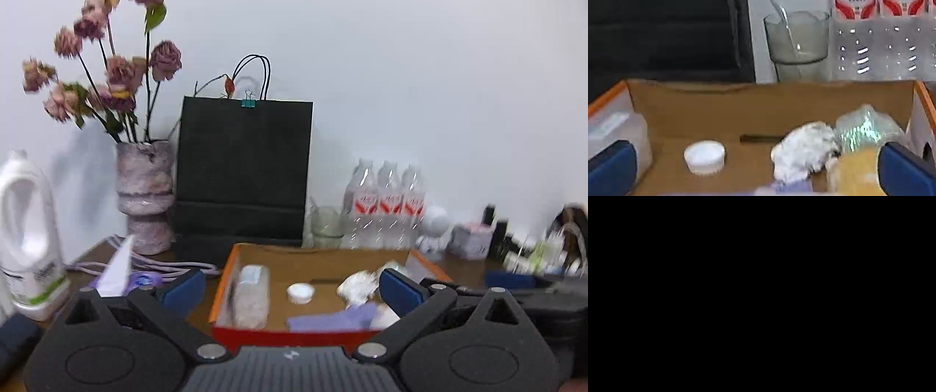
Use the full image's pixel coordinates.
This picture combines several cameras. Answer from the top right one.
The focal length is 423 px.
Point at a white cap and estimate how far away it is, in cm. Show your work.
Position in the image: (705, 158)
Endpoints: (683, 158), (725, 158)
Size in pixels = 725 - 683 = 42 px
Actual size ≈ 4.1 cm
Depth = focal length × actual size / size in pixels = 423 × 4.1 / 42 = 41.3 cm
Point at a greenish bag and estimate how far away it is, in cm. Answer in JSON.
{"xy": [862, 126], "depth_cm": 37.4}
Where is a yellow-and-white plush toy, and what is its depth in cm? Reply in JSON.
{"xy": [866, 183], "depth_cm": 28.1}
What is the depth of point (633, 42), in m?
0.527
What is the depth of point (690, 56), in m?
0.519
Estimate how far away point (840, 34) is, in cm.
54.5
